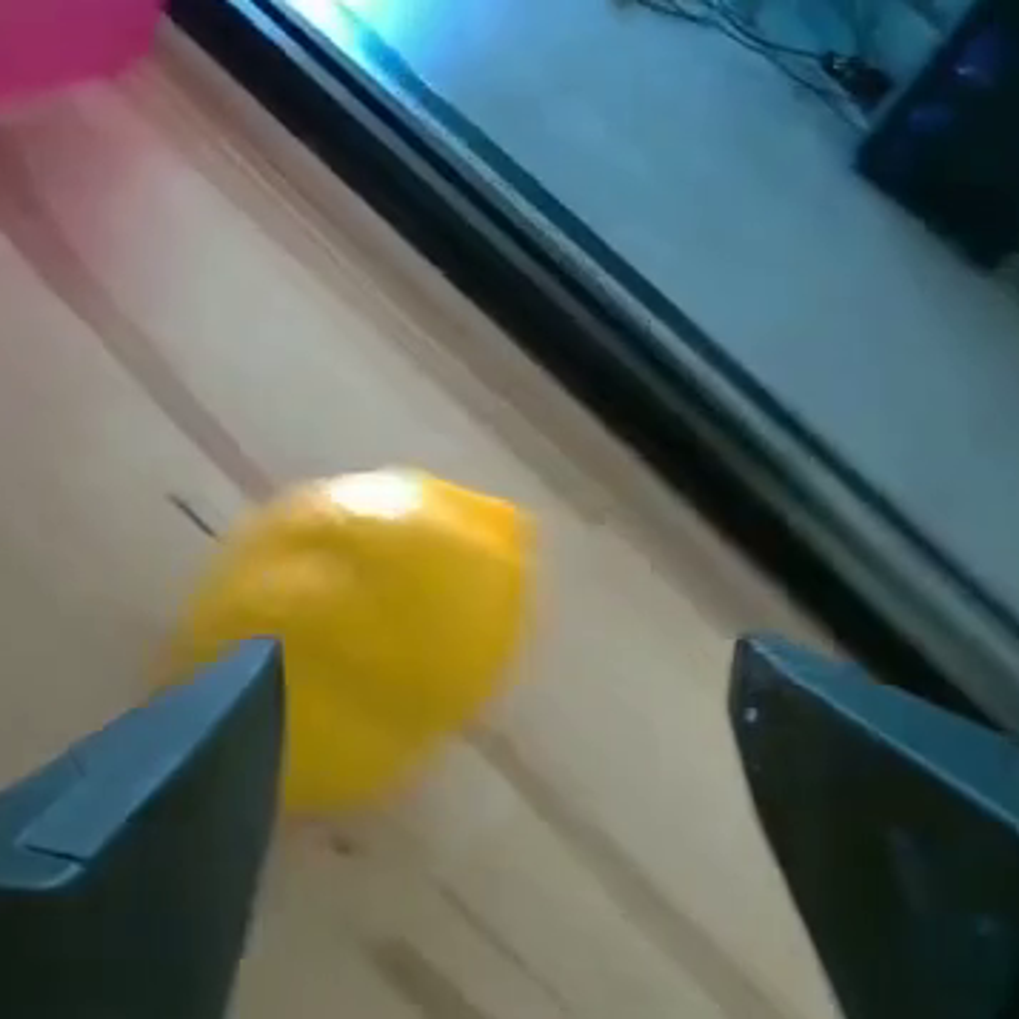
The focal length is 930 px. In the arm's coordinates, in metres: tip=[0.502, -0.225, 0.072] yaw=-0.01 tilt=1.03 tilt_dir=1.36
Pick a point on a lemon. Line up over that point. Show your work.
Lemon: pixel (361, 629)
Spot straight below the gripper: (366, 857)
Gap right in the picture ≈ -0.015 m
Gap up in the picture ≈ 0.018 m
Picture right, in the arm's axes = (cos(yaw), sin(yaw)) = (cos(-0.01), sin(-0.01)) = (1.000, -0.010)
Picture up, in the arm's axes = (-sin(yaw), cos(yaw)) = (0.010, 1.000)
Move = gap right × picture right + gap up × picture up = -0.015 × (1.000, -0.010) + 0.018 × (0.010, 1.000) = (-0.015, 0.018) m
Goal = tip + move = (0.502, -0.225) + (-0.015, 0.018) = (0.487, -0.207) m
Length of the move = √((-0.015)² + 0.018²) = 0.023 m
Lined up before the move (within 0.02 m)? 0.023 ≥ 0.02, so no
